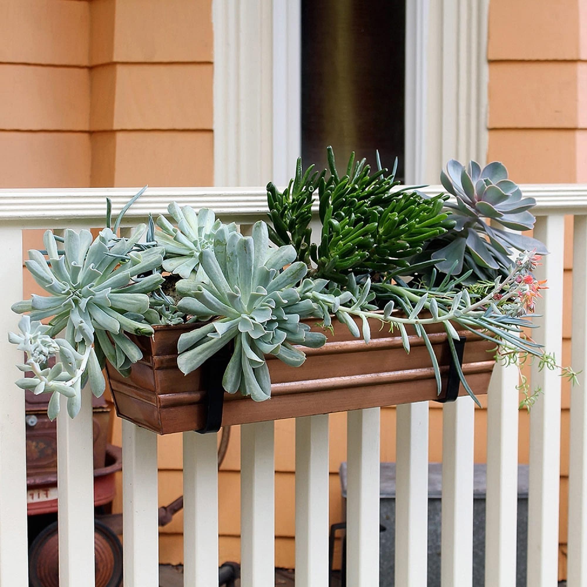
proximity winner the pale green echeveria seen at (x=247, y=309) vs the spot at (x=147, y=466): The pale green echeveria seen at (x=247, y=309).
proximity winner the spot at (x=466, y=484) vs the spot at (x=74, y=201): The spot at (x=74, y=201).
depth at the black metal bracket seen at (x=214, y=389): 1.73 m.
the spot at (x=357, y=248) depth from viewpoint: 1.80 m.
the pale green echeveria seen at (x=247, y=309) to the black metal bracket seen at (x=214, y=389) straight line: 0.17 m.
